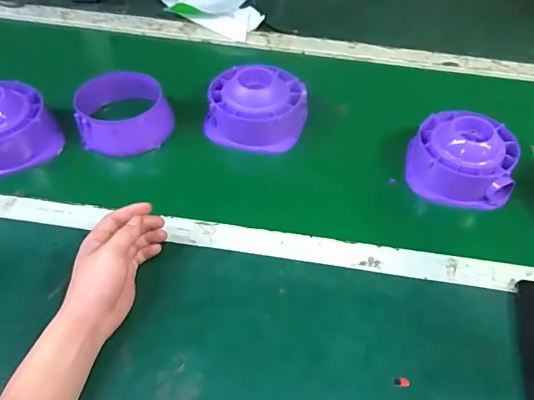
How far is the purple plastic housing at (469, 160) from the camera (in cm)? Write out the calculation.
Endpoints: (405, 158), (520, 158)
Real size ≈ 15.1 cm
Size in pixels = 520 − 405 = 115 px
Focal length ≈ 450 px
Distance from the camera = focal length × real size / size in pixels = 450 × 15.1 / 115 = 59.1 cm
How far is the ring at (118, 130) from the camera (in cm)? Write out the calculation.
Endpoints: (73, 113), (173, 114)
Real size ≈ 13.8 cm
Size in pixels = √((173 − 73)² + (114 − 113)²) = 100 px
Distance from the camera = focal length × real size / size in pixels = 450 × 13.8 / 100 = 62.1 cm
